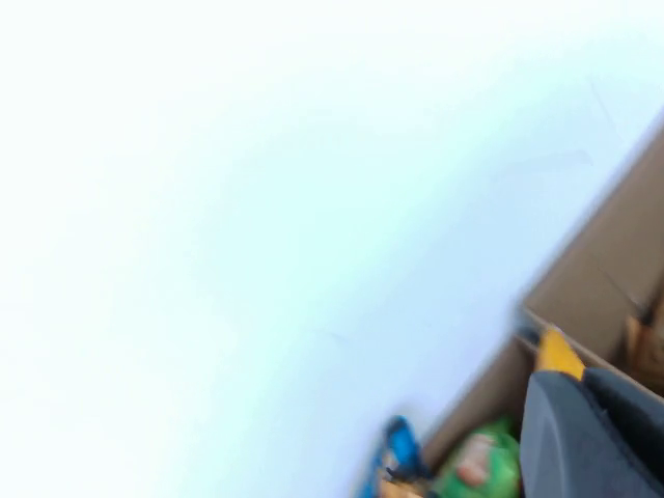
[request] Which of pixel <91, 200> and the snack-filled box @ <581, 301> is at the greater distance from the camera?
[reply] The snack-filled box @ <581, 301>.
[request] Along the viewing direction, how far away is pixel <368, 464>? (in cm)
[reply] 57.3 centimetres.
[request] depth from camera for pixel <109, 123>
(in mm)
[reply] 361 millimetres.
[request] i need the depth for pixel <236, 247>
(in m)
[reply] 0.427 metres.
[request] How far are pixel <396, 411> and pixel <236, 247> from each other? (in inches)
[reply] 9.5 inches.
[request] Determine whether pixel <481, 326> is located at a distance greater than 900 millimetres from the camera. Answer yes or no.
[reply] No.
